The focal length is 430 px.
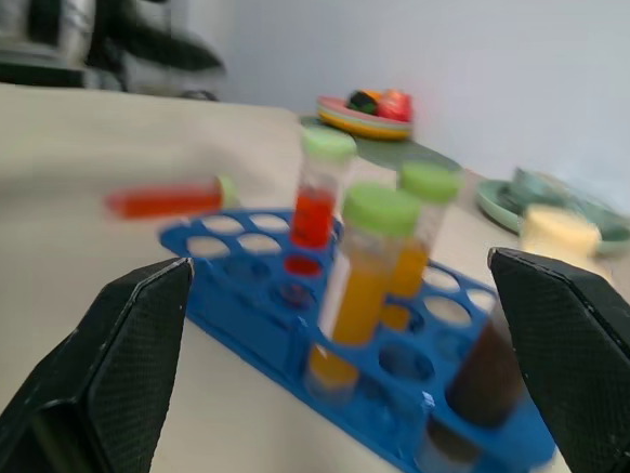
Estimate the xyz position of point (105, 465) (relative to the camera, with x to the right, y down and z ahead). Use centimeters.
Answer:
(-3.0, 3.3, 5.9)

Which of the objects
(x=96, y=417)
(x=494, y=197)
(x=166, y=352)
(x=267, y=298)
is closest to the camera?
(x=96, y=417)

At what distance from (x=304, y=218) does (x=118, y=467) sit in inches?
9.26

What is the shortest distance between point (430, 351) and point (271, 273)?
10.0 cm

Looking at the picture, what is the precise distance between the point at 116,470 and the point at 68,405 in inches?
0.59

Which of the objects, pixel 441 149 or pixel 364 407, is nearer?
pixel 364 407

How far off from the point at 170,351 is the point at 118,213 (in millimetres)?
315

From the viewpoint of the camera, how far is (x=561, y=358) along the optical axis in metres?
0.07

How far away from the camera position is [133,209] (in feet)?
1.19

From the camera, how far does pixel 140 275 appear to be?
3.11 inches

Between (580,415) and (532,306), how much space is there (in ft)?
0.07

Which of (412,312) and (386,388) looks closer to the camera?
(386,388)

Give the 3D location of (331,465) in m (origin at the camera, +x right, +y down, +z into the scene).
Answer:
(0.008, 0.108, 0.200)

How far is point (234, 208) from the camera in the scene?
0.43 metres

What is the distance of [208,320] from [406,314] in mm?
120

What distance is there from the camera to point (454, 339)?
0.789 feet

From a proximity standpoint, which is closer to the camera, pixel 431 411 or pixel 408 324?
pixel 431 411

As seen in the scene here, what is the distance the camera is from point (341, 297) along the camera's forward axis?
0.669ft

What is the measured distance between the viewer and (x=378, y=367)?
7.99 inches

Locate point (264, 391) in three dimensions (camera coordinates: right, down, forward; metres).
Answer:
(-0.027, 0.084, 0.232)

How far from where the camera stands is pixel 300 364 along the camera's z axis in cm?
23.0

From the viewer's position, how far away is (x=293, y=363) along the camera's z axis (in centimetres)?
23.0

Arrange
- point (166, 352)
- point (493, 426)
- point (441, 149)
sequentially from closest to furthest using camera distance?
point (166, 352) → point (493, 426) → point (441, 149)
